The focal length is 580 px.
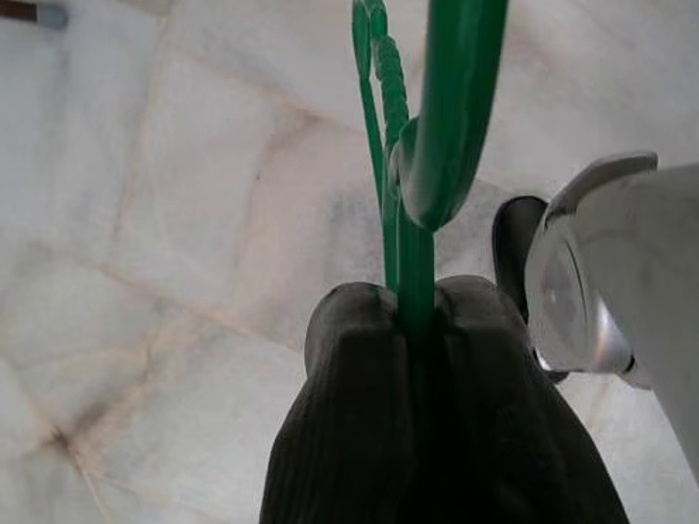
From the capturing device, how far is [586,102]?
1.837 feet

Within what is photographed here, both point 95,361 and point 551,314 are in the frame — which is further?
point 95,361

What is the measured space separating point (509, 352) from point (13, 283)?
0.747 meters

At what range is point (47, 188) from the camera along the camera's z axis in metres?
0.664

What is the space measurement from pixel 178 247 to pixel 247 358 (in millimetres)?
150

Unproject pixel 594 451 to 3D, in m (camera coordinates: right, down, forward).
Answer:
(0.027, 0.021, 0.061)

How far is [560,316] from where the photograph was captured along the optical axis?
29.8 cm

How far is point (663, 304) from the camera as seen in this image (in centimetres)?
17.8

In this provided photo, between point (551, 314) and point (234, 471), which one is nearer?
point (551, 314)

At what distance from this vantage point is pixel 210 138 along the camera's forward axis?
2.055 feet

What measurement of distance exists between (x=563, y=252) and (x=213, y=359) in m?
0.478

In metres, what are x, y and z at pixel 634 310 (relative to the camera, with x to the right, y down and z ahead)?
(0.103, 0.017, 0.198)

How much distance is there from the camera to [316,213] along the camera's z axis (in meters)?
0.619

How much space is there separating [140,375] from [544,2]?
60.6 cm

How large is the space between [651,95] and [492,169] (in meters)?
0.171

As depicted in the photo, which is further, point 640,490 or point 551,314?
point 640,490

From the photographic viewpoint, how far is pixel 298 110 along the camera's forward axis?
608 mm

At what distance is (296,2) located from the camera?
59.4 centimetres

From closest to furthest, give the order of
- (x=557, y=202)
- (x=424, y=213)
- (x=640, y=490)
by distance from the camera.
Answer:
1. (x=424, y=213)
2. (x=557, y=202)
3. (x=640, y=490)

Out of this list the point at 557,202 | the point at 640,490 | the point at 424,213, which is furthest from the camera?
the point at 640,490

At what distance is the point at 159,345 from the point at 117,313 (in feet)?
0.205

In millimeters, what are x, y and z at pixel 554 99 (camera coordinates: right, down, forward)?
(209, -165, 565)

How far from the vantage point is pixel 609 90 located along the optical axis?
1.823 ft
